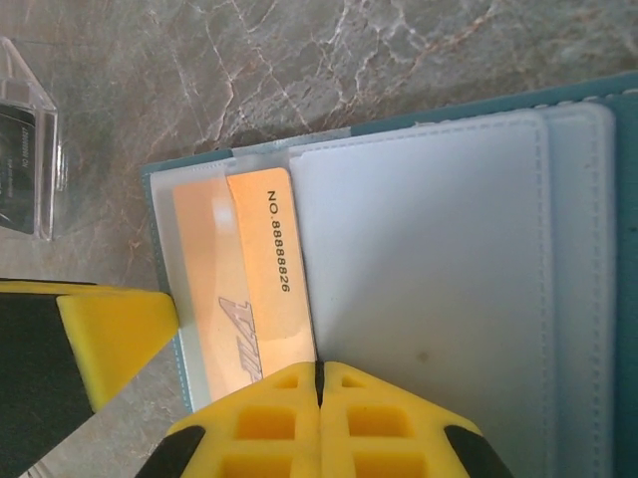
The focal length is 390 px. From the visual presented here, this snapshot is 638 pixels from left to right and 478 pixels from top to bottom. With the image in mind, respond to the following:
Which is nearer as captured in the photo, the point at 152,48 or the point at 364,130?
the point at 364,130

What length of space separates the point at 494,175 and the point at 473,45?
0.99 inches

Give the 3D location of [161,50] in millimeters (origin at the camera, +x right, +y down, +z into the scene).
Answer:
(-58, -67, 139)

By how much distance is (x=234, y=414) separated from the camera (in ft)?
0.22

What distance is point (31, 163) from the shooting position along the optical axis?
0.794 ft

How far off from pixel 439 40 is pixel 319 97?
3.2 centimetres

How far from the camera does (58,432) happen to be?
10.8cm

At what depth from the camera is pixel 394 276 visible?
8.0cm

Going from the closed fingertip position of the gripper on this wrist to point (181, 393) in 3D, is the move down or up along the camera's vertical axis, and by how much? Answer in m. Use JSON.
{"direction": "down", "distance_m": 0.037}

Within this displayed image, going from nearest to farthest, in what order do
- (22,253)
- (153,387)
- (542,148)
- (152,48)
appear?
(542,148)
(152,48)
(153,387)
(22,253)

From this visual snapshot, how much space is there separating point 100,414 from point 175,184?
23.5 centimetres

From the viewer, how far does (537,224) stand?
62 mm

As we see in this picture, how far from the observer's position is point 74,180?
8.83 inches

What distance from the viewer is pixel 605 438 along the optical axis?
0.06m

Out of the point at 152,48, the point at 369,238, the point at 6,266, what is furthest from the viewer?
the point at 6,266

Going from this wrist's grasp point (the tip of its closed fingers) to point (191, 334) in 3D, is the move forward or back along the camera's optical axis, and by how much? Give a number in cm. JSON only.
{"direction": "forward", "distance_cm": 4.0}

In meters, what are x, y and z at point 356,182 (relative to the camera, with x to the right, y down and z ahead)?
(0.007, -0.011, 0.082)

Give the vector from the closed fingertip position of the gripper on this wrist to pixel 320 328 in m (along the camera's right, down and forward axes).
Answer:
(-0.001, -0.012, 0.002)

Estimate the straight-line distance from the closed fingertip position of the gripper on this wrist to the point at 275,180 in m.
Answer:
0.05

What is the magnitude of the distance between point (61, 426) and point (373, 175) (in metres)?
0.11

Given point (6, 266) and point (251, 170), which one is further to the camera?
point (6, 266)

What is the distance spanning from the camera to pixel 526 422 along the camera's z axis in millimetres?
70

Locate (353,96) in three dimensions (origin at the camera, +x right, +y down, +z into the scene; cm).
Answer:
(0.7, -3.2, 8.9)

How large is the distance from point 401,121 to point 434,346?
0.05m

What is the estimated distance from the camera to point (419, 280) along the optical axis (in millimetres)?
77

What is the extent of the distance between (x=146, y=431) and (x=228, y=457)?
19.7 cm

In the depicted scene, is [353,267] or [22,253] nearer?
[353,267]
